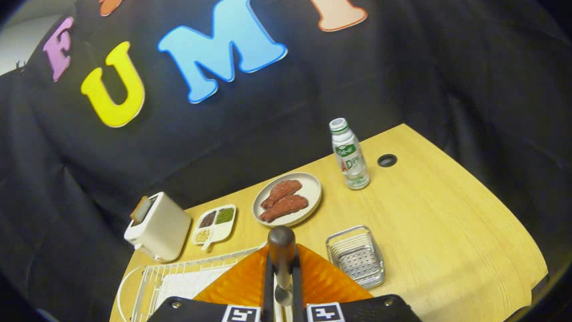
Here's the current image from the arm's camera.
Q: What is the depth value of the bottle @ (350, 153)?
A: 44.9 cm
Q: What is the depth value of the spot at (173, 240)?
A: 56.4 cm
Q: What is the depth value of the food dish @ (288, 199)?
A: 57.0 cm
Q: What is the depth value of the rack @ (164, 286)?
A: 44.3 cm
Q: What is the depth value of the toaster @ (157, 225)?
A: 53.6 cm
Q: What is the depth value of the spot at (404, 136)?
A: 59.3 cm
